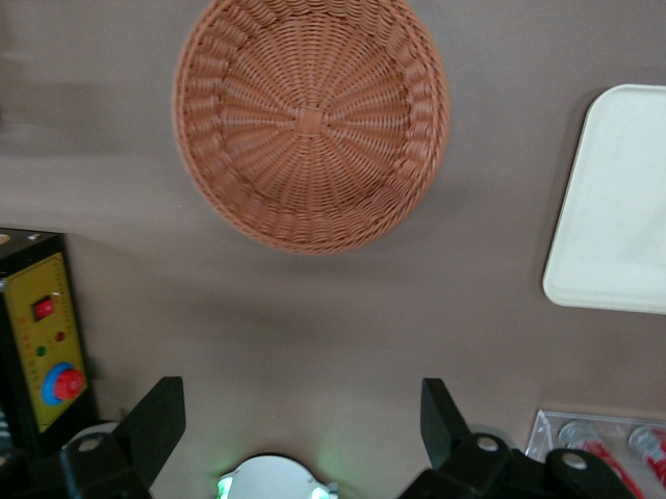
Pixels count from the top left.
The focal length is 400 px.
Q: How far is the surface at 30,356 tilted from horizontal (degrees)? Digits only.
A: 89
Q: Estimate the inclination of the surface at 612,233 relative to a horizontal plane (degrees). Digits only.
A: 0
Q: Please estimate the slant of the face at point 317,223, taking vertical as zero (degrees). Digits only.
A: 42
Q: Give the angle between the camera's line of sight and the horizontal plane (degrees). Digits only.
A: 69
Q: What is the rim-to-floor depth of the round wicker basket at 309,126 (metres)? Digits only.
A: 0.05
